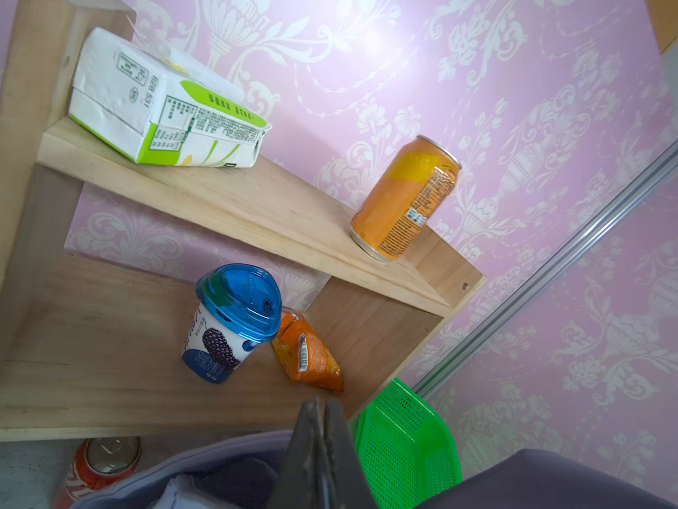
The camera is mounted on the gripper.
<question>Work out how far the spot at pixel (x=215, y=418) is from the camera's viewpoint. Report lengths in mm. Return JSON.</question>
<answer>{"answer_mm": 298}</answer>
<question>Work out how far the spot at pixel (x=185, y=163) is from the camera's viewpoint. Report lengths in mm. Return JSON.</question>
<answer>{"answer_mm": 173}</answer>
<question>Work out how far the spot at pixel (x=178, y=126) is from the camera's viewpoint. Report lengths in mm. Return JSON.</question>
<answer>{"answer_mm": 147}</answer>
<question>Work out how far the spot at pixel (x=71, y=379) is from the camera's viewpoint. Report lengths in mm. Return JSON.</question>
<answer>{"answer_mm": 239}</answer>
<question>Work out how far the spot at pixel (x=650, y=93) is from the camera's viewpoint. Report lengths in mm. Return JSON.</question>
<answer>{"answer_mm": 594}</answer>
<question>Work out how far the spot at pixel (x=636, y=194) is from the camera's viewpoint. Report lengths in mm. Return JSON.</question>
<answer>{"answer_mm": 717}</answer>
